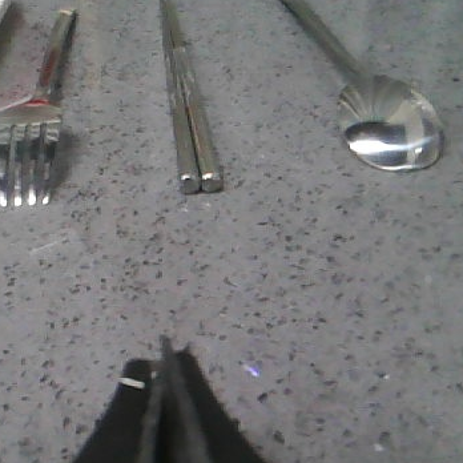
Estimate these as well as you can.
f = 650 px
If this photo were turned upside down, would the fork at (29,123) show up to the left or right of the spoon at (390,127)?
Right.
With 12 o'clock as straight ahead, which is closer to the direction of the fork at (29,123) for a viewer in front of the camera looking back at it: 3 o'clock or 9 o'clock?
3 o'clock.
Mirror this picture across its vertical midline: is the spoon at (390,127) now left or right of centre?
Left.
